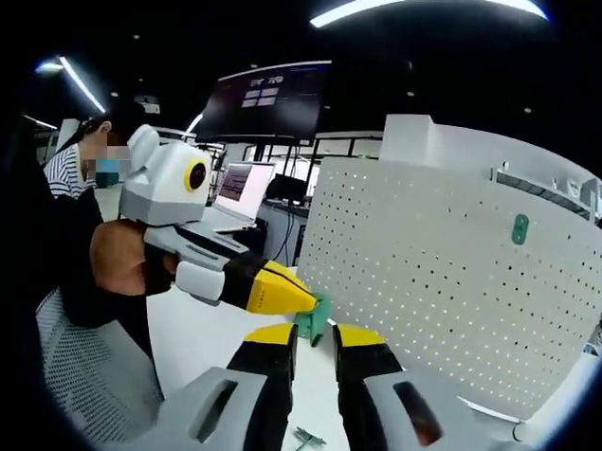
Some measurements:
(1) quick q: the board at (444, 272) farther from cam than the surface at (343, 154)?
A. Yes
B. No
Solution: B
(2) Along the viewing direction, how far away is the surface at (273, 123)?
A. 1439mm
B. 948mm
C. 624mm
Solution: C
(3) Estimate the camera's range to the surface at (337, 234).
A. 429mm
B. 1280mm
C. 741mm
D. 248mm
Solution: A
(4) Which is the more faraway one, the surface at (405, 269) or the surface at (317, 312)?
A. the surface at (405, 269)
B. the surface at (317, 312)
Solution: A
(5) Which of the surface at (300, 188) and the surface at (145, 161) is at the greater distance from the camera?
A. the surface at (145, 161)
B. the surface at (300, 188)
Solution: B
